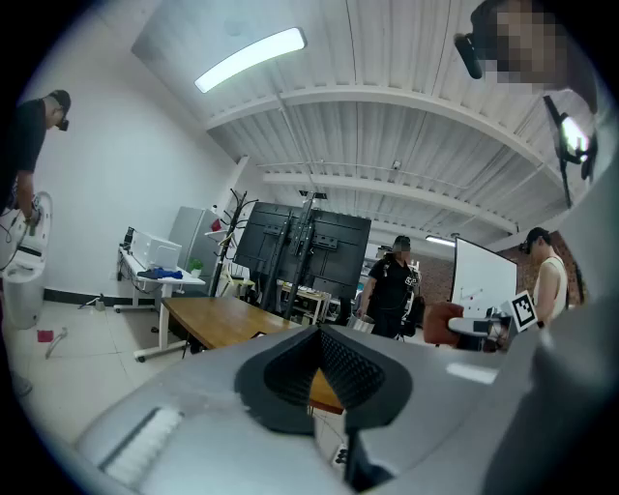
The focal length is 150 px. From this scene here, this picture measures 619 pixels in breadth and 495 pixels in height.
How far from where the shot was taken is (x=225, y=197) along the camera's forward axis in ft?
7.37

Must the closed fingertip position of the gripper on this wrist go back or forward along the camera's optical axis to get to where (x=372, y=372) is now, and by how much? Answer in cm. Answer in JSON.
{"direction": "back", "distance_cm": 5.4}

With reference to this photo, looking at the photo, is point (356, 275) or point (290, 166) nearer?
point (356, 275)

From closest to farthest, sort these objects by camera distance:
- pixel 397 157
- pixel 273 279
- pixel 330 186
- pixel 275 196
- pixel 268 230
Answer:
pixel 273 279 → pixel 268 230 → pixel 397 157 → pixel 330 186 → pixel 275 196

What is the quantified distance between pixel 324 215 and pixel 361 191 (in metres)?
1.83

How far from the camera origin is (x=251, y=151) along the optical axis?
223.3 cm

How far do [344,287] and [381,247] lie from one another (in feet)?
8.50

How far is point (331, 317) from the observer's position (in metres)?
3.33

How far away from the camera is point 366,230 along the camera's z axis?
3.863 ft

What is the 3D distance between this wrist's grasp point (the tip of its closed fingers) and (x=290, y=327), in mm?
893

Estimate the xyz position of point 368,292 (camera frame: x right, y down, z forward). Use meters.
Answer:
(0.529, 0.385, 1.311)

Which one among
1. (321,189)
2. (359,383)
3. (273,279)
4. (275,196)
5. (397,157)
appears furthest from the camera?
(275,196)

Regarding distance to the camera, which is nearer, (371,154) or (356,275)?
(356,275)

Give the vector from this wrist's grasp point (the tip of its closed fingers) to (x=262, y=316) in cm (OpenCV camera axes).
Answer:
(-35.3, 39.0, 81.2)

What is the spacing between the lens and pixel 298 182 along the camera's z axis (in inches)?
103.58

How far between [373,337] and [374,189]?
2577 millimetres

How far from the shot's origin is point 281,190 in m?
3.40

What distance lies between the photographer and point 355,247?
1.16 metres

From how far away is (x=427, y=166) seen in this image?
1548mm

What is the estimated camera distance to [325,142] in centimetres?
176.5

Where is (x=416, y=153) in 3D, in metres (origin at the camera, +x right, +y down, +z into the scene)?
(1.324, -1.271, 1.433)

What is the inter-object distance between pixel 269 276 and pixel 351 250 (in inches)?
26.81

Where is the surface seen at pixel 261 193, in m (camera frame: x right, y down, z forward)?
(-1.153, -1.305, 3.047)

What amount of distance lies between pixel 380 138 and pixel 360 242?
4.685 feet

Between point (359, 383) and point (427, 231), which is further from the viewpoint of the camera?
point (427, 231)

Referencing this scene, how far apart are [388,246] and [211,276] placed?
3.80m

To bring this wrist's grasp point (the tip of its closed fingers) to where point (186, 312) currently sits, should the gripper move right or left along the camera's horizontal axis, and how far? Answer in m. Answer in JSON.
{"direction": "left", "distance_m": 0.651}
